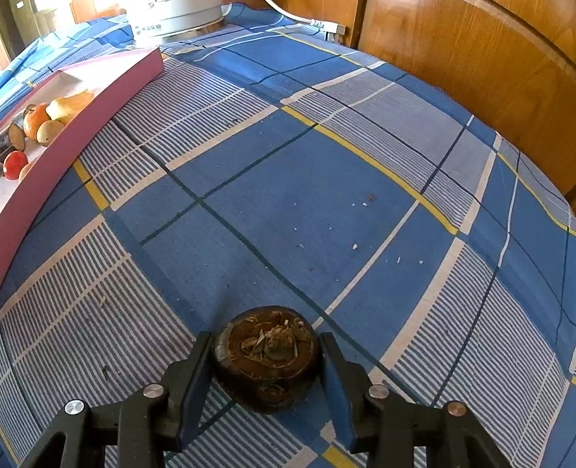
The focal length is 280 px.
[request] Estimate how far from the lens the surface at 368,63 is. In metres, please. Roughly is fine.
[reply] 0.29 m
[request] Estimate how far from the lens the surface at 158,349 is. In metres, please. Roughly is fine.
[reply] 0.11 m
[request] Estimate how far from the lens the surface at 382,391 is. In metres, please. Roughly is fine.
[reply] 0.07 m
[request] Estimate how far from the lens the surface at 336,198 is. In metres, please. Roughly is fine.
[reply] 0.17 m
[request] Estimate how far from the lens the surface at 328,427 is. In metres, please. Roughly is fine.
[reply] 0.10 m
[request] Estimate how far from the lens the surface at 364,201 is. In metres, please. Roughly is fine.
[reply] 0.17 m
